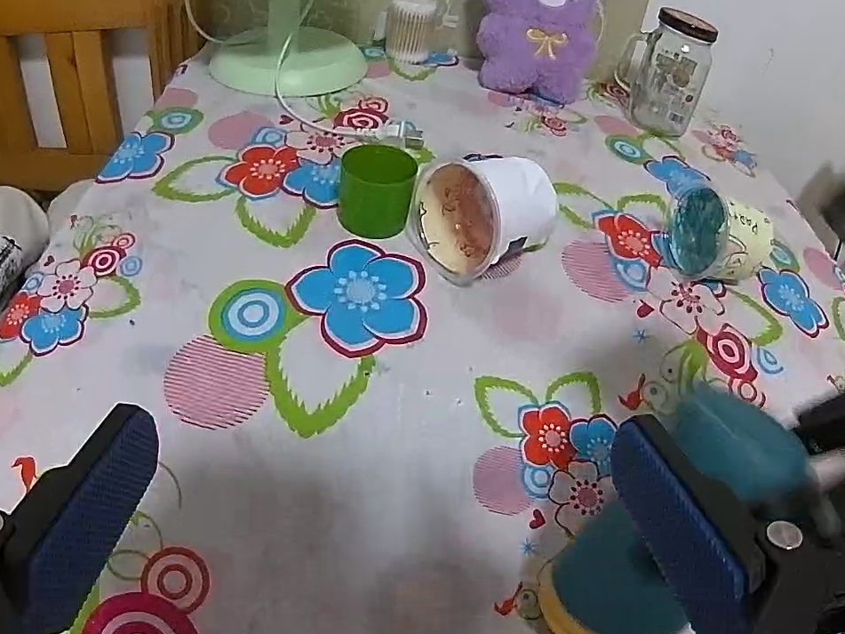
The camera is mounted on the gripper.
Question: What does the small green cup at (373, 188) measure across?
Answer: approx. 4.7 centimetres

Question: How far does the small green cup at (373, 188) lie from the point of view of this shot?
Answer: approx. 34.1 centimetres

